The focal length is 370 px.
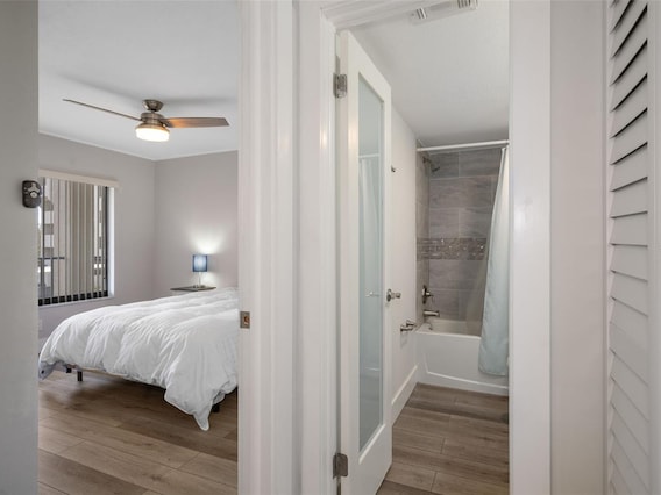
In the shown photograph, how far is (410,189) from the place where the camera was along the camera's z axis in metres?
3.38

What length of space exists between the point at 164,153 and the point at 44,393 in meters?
3.50

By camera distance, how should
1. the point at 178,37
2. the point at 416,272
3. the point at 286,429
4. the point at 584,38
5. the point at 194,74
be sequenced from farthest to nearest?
the point at 416,272, the point at 194,74, the point at 178,37, the point at 286,429, the point at 584,38

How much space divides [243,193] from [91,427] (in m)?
2.36

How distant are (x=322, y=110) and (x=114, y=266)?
4.87 meters

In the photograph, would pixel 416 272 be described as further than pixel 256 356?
Yes

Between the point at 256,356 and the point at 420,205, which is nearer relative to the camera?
the point at 256,356

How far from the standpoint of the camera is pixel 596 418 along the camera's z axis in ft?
3.31

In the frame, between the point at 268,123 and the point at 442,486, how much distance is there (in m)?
1.99

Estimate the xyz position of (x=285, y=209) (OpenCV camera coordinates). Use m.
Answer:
(-0.16, -0.13, 1.28)

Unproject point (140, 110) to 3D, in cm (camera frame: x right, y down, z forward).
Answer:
(-191, -138, 368)

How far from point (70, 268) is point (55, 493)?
3504mm

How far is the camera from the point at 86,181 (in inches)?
187

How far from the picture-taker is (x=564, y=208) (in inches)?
40.6

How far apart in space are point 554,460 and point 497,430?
67.0 inches

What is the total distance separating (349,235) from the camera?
1.54 metres

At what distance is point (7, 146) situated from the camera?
135cm

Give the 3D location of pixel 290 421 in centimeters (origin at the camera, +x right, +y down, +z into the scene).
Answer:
(-15, 63, 132)

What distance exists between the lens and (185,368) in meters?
2.51

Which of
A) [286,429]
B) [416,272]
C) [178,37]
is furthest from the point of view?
[416,272]

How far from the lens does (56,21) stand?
215 centimetres

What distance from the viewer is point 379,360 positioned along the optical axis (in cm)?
194
